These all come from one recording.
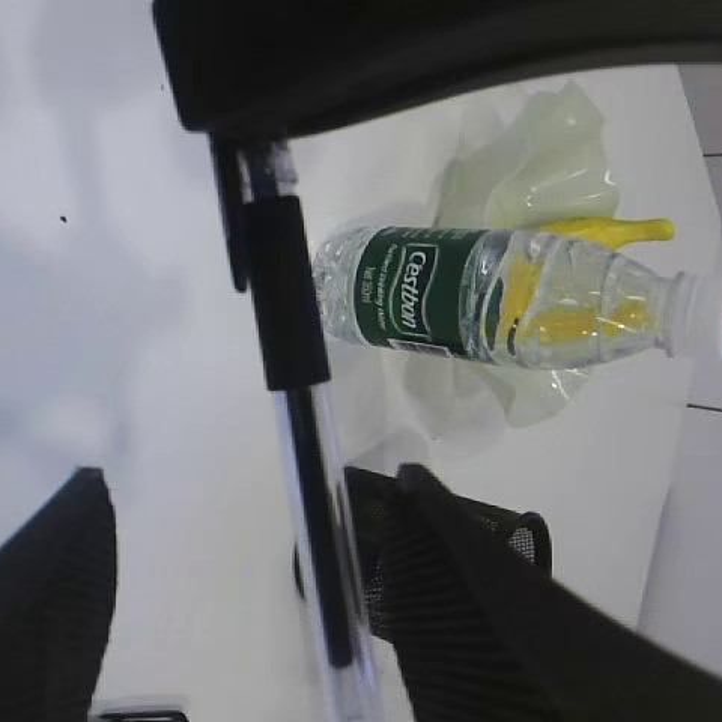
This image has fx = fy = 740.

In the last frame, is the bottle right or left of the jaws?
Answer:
right
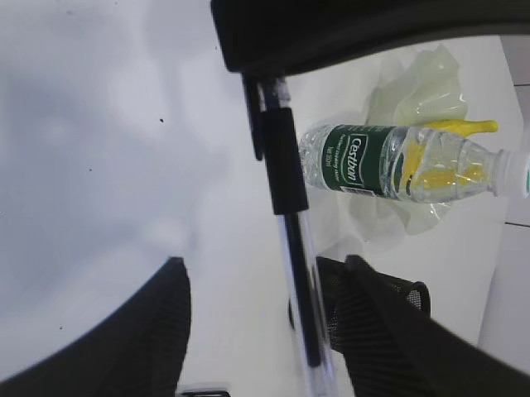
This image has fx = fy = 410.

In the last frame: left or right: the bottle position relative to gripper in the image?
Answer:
right
